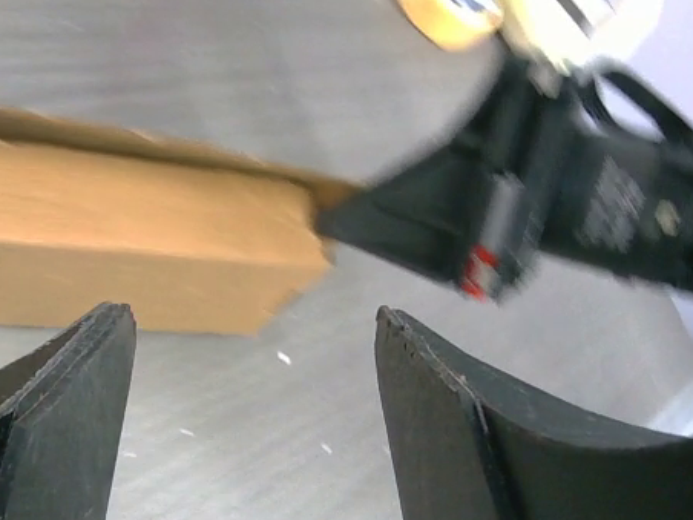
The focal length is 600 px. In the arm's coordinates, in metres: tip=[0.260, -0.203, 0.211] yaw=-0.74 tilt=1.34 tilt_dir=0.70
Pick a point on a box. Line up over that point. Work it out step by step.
Box: pixel (55, 215)
Going straight down, the gripper lands at: (67, 420)
Offset right in the image ~ -0.035 m
Offset up in the image ~ 0.064 m
Image right, in the arm's axes = (cos(yaw), sin(yaw)) = (cos(-0.74), sin(-0.74)) = (0.738, -0.674)
Image up, in the arm's axes = (-sin(yaw), cos(yaw)) = (0.674, 0.738)
Move = offset right * image right + offset up * image up = -0.035 * (0.738, -0.674) + 0.064 * (0.674, 0.738) = (0.017, 0.071) m
New position = tip + move = (0.260, -0.203) + (0.017, 0.071) = (0.277, -0.132) m
Length of the move = sqrt(0.017**2 + 0.071**2) = 0.073 m
Already lined up (within 0.02 m)? 0.073 >= 0.02, so no
